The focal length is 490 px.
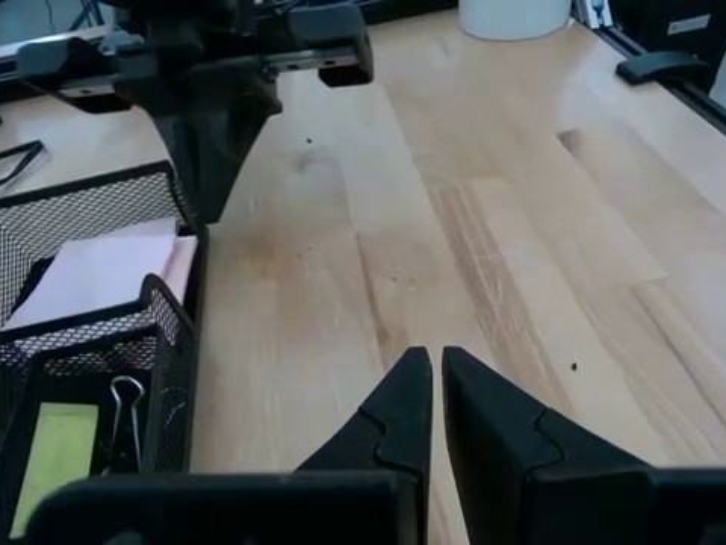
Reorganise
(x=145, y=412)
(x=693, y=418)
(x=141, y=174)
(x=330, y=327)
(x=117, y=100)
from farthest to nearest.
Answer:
(x=117, y=100), (x=141, y=174), (x=330, y=327), (x=145, y=412), (x=693, y=418)

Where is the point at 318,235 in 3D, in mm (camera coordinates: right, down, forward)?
(-25, -21, 281)

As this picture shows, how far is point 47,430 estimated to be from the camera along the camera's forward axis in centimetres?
19.1

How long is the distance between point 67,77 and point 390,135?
0.19 m

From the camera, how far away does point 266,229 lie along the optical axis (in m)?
0.29

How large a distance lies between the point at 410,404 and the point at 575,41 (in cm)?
41.6

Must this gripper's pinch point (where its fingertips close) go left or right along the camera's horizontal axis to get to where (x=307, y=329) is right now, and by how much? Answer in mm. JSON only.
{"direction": "left", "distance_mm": 41}

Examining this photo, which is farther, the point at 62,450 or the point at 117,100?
the point at 117,100

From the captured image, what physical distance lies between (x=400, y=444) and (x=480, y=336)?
15.9 centimetres

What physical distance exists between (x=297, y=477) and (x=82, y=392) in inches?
8.23

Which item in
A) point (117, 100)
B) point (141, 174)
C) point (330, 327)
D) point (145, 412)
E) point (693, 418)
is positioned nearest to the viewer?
point (693, 418)

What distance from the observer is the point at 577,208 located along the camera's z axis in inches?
10.29

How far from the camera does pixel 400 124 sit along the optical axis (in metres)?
0.35

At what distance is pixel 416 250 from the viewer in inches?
10.23

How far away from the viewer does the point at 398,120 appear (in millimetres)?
353

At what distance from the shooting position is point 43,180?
0.37 meters

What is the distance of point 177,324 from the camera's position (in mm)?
223

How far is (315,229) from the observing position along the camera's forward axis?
28.5 centimetres

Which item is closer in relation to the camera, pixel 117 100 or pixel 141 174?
pixel 141 174

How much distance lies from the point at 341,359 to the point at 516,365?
7.6 cm

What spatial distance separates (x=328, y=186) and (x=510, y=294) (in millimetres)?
138

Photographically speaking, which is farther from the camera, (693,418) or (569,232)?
(569,232)

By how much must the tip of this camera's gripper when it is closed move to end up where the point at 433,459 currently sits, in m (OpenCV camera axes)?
(0.011, 0.050, 0.073)

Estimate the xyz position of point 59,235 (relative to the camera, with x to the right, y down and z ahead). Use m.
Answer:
(-0.159, -0.020, 0.264)

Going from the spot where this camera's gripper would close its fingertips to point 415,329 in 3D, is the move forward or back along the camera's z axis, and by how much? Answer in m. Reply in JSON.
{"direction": "forward", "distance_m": 0.116}

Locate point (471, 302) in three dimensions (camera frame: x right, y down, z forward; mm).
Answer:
(52, 14, 230)

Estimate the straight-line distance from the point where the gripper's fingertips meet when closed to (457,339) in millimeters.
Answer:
112
